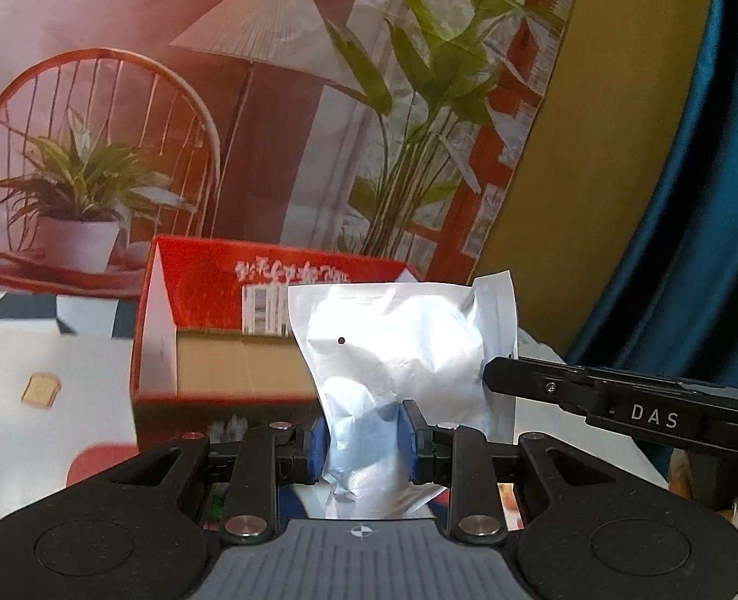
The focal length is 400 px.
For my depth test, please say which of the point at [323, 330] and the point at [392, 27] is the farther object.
point at [392, 27]
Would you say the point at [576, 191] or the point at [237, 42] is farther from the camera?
point at [576, 191]
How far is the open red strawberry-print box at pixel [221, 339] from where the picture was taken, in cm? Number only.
42.5
